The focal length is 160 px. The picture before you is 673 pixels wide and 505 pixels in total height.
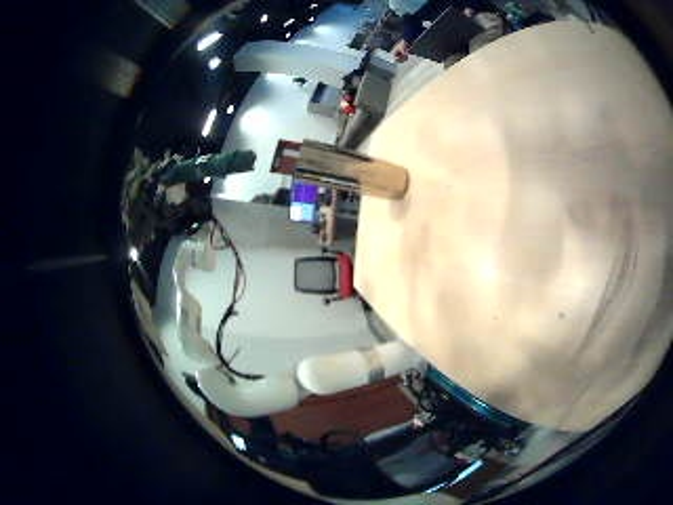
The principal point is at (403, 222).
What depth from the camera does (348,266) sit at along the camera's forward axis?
163.4cm

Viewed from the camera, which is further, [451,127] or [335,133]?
[335,133]

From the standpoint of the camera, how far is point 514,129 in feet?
0.66

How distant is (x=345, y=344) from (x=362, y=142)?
11.339ft

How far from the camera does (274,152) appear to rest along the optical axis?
269.1cm

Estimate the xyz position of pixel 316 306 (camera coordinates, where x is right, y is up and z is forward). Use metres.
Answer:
(-1.158, -1.105, 1.758)

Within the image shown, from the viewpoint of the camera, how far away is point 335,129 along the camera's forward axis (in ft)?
11.51

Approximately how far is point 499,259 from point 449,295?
0.394 feet

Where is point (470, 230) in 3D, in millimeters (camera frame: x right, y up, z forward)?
(113, -14, 260)

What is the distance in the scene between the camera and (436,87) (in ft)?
1.21

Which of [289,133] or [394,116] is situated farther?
[289,133]

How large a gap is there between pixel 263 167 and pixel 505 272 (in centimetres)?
420.3

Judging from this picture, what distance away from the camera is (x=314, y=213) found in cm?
192.6

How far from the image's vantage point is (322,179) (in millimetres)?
325

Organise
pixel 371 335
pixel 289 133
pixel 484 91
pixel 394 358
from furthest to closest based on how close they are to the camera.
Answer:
pixel 289 133 > pixel 371 335 > pixel 394 358 > pixel 484 91

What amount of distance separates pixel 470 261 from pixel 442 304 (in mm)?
105

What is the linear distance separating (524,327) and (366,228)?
581 mm

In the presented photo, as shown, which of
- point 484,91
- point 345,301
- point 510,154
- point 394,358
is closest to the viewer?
point 510,154

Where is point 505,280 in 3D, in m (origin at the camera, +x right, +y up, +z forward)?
(0.147, -0.085, 0.197)

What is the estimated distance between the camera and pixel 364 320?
1.94m

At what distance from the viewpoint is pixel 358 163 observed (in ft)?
1.15

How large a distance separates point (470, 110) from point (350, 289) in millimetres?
1787
